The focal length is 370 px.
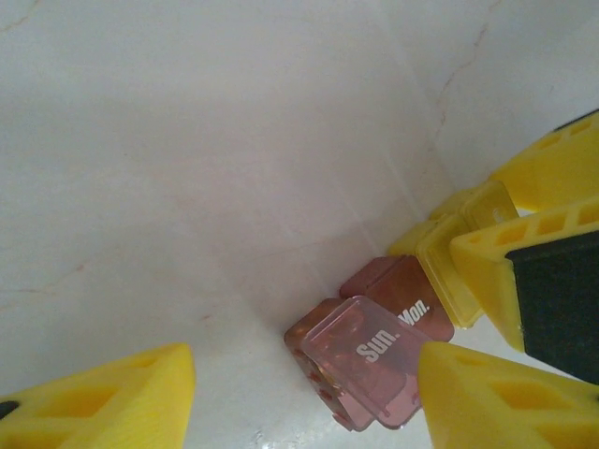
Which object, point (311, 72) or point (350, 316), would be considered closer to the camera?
point (350, 316)

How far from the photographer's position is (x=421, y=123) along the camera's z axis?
17.5 cm

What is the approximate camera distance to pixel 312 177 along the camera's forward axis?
0.148 metres

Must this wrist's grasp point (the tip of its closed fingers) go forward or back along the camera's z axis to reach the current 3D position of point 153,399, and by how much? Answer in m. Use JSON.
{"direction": "back", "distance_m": 0.027}

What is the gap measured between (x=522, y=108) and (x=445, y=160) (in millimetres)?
72

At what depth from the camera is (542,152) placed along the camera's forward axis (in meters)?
0.156

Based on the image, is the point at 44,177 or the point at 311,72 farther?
the point at 311,72

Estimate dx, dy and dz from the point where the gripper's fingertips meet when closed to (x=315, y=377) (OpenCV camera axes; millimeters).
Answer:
(4, 18, 33)

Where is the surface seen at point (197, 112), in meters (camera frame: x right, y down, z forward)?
(-0.037, -0.040, 0.131)

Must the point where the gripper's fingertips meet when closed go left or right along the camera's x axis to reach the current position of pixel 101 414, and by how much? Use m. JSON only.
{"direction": "left", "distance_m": 0.034}

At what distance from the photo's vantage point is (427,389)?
0.090 metres

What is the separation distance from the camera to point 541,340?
105 mm

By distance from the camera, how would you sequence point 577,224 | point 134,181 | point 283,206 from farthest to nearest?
point 283,206 > point 134,181 > point 577,224

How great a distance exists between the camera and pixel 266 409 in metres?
0.132

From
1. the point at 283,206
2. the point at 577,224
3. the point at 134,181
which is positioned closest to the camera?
the point at 577,224

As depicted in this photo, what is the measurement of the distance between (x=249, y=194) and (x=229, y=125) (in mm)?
26

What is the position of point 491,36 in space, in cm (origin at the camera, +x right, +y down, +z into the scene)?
(10.6, -10.4, 20.2)

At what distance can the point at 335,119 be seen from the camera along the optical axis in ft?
0.509

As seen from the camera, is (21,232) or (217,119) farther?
(217,119)

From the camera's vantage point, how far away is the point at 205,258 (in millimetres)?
128

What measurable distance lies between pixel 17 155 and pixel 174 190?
45mm

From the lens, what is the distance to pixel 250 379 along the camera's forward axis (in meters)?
0.131

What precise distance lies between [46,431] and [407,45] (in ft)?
0.626

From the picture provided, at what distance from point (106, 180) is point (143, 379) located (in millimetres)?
72

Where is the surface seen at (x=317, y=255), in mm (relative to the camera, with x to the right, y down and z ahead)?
(7, 13, 146)

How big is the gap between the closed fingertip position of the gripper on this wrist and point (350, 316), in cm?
3.5

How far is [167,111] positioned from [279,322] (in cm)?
8.5
